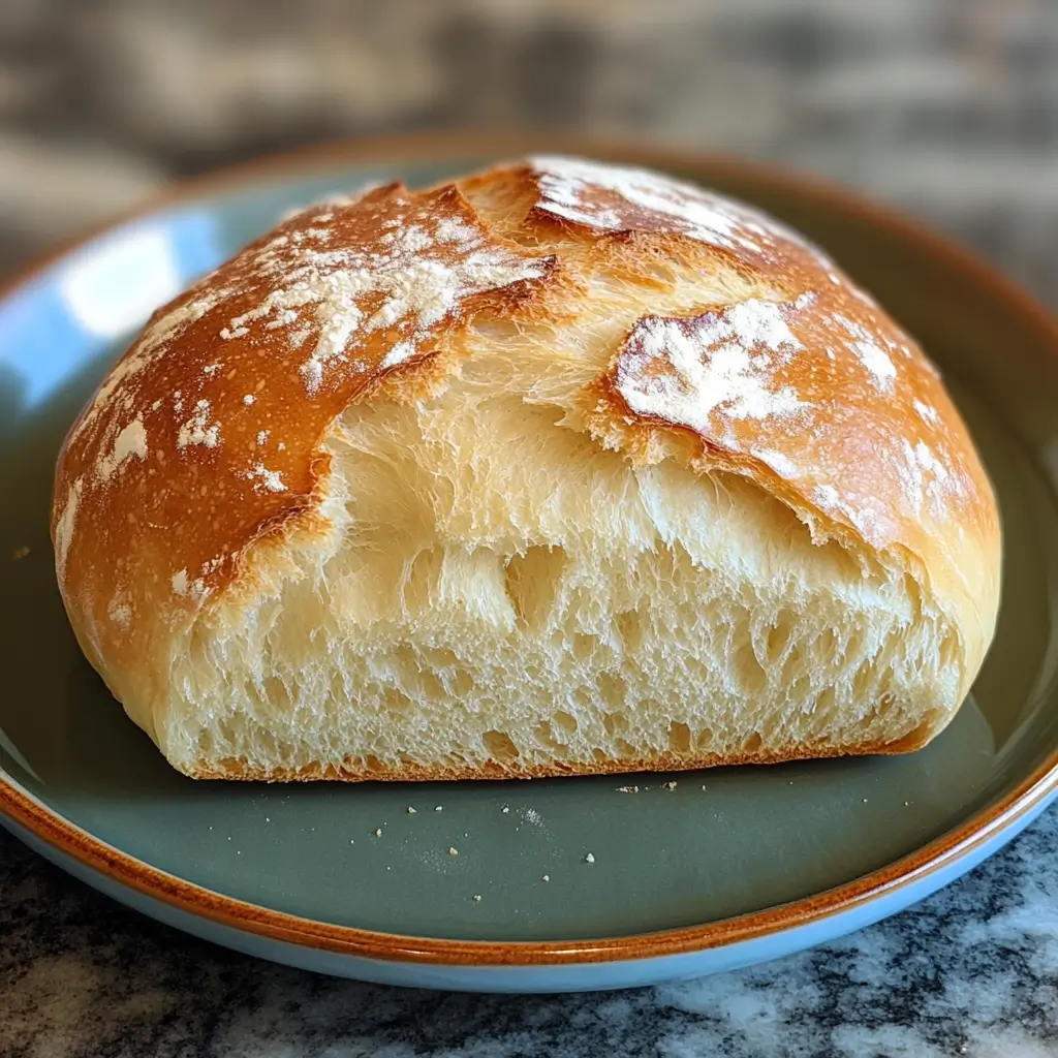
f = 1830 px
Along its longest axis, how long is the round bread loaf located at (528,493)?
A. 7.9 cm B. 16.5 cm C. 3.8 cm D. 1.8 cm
B
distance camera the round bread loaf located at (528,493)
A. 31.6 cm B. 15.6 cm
A
